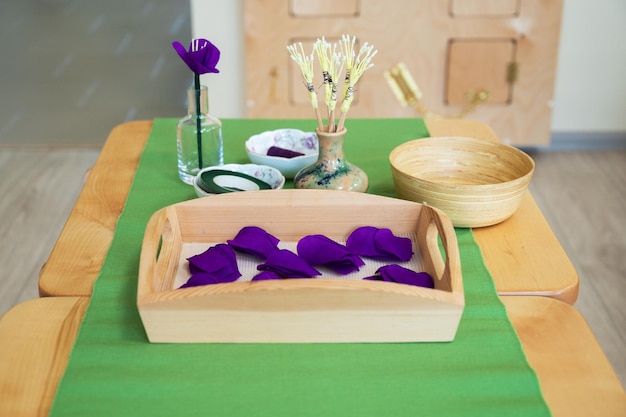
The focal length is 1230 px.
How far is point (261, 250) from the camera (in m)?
1.464
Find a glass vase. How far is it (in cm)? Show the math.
Position in the image: (197, 142)
Edge pixels: (191, 183), (201, 86)
Span in the image = √((201 - 191)² + (183 - 86)²) = 98 px
Actual span ≈ 13.7 cm
Distance from the camera = focal length × actual span / span in the image = 1230 × 13.7 / 98 = 171.9 cm
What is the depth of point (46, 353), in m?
1.333
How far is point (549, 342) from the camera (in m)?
1.352
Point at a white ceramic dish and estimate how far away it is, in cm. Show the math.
Position in the image: (240, 180)
Edge pixels: (193, 181), (283, 176)
Span in the image = √((283 - 193)² + (181 - 176)²) = 90 px
Actual span ≈ 12.2 cm
Distance from the camera = focal length × actual span / span in the image = 1230 × 12.2 / 90 = 166.7 cm
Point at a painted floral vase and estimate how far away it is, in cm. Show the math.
Position in the image: (332, 167)
Edge pixels: (317, 157), (366, 190)
Span in the image = √((366 - 317)² + (190 - 157)²) = 59 px
Actual span ≈ 7.7 cm
Distance from the camera = focal length × actual span / span in the image = 1230 × 7.7 / 59 = 160.5 cm
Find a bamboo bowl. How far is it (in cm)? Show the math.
Position in the image: (463, 177)
Edge pixels: (391, 166), (527, 187)
Span in the image = √((527 - 391)² + (187 - 166)²) = 138 px
Actual span ≈ 18.8 cm
Distance from the camera = focal length × actual span / span in the image = 1230 × 18.8 / 138 = 167.6 cm
